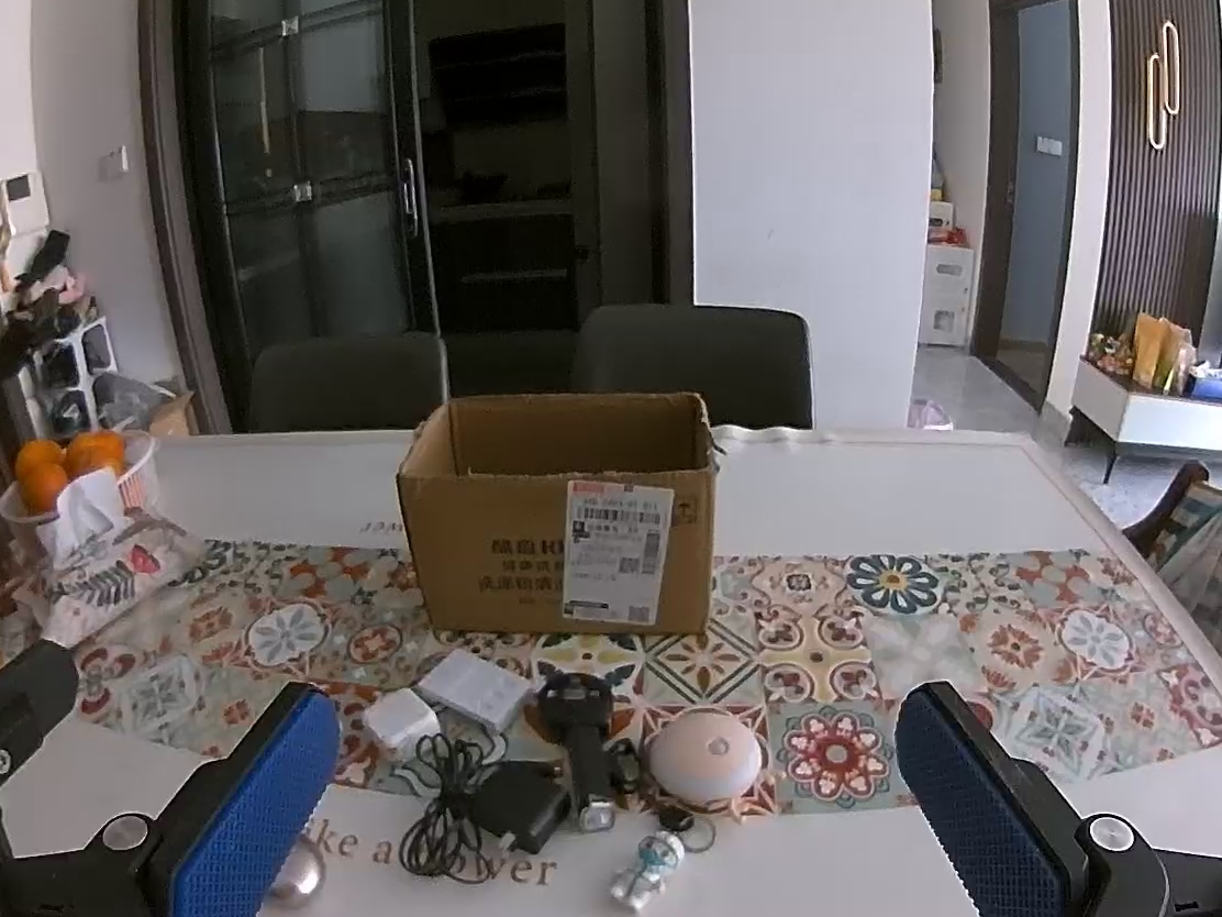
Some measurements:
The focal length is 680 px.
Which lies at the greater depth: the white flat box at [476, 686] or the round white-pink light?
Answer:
white flat box
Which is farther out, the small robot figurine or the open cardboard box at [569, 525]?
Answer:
open cardboard box
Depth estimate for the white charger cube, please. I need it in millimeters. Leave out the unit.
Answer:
439
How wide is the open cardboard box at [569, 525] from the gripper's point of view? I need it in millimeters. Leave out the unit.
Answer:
229
